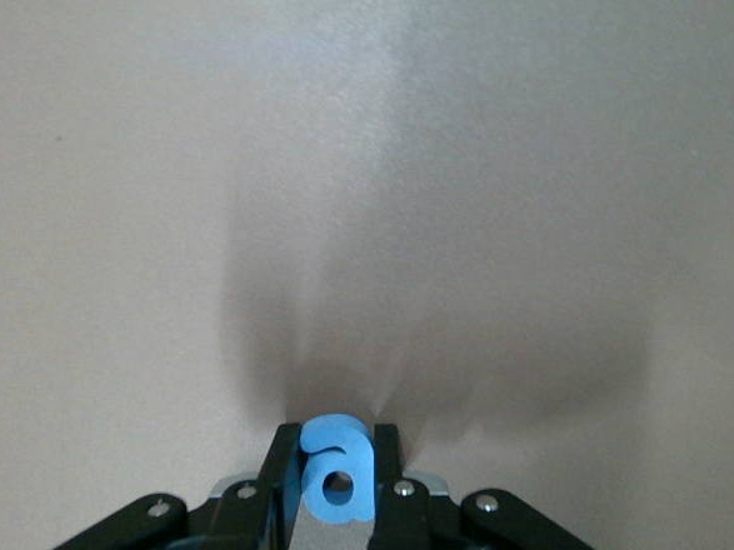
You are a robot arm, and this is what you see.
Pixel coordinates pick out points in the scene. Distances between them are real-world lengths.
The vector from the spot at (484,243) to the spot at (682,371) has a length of 3 inches.
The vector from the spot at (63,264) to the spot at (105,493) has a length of 3 inches.
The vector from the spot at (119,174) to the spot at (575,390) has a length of 6 inches.
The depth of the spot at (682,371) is 6 inches.
